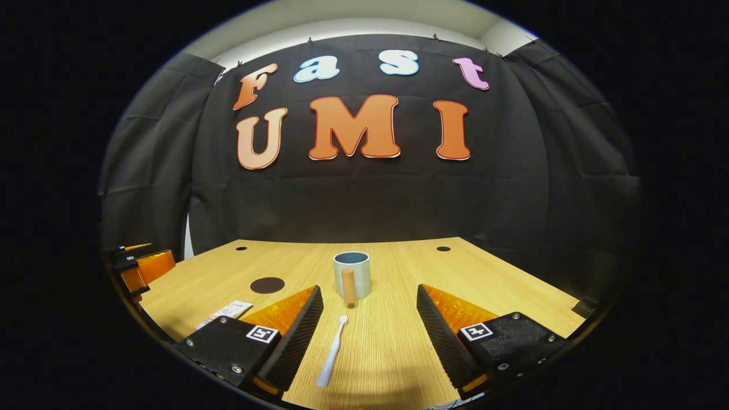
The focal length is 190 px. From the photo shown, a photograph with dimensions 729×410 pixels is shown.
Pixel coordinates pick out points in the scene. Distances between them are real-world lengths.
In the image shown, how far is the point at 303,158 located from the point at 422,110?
51.8 centimetres

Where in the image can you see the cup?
[352,275]

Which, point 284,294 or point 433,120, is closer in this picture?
point 284,294

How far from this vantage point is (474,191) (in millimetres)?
677

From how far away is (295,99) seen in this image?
0.62 m

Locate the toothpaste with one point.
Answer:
(225,313)

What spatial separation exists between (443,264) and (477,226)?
37.7 cm

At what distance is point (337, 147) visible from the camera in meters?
0.67

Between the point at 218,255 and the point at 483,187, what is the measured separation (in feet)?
3.75

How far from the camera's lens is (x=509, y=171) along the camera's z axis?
0.64 m

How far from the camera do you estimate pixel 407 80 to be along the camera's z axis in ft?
1.90

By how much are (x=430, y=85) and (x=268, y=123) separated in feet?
2.33

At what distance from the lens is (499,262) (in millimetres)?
425

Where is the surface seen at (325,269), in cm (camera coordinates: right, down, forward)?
(-11.4, 20.9, 48.9)

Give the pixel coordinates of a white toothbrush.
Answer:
(332, 351)

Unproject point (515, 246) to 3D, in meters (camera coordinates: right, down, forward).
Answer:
(0.796, 0.240, 0.696)

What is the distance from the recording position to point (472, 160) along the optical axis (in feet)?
2.11

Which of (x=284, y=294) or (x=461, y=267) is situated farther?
(x=461, y=267)

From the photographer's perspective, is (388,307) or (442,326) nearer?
(442,326)

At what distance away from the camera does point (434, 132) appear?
0.63 m
